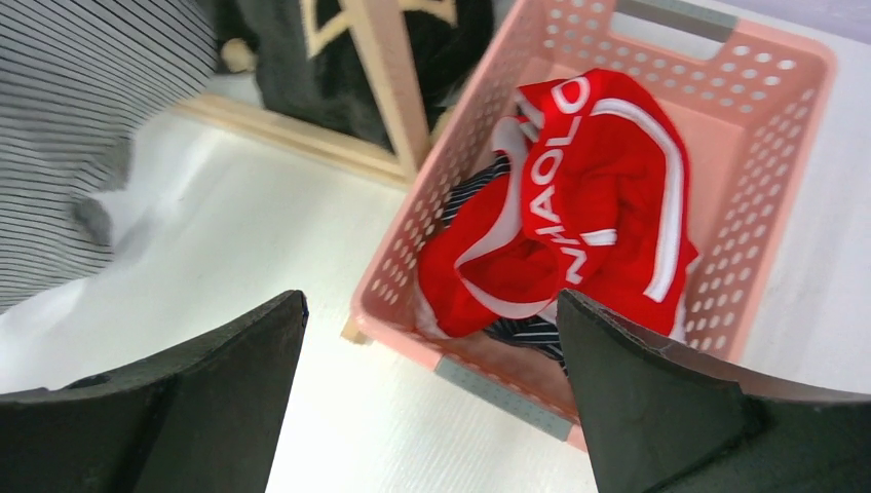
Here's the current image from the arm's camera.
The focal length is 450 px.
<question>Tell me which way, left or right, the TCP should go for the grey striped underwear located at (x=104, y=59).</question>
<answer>Left.</answer>
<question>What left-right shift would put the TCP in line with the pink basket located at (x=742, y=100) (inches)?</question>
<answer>Right by 9.3 inches.</answer>
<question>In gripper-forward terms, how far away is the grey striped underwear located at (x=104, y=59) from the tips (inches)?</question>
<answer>6.2 inches.</answer>
